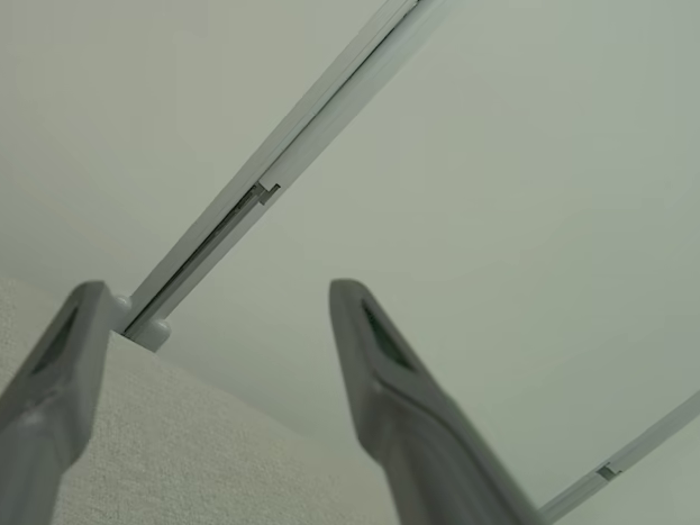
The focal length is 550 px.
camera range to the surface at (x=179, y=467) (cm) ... 35.3
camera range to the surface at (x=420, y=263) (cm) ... 88.6
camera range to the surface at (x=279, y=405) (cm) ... 93.7
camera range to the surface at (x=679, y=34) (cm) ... 83.3
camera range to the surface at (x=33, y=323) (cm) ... 35.6
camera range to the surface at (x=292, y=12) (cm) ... 64.8
